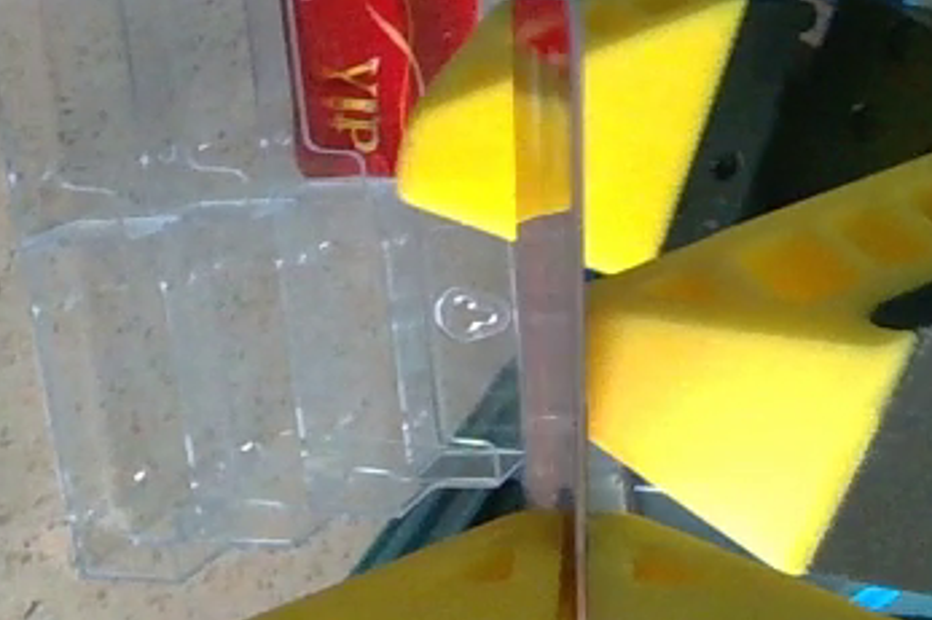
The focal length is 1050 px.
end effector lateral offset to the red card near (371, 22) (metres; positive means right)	-0.06
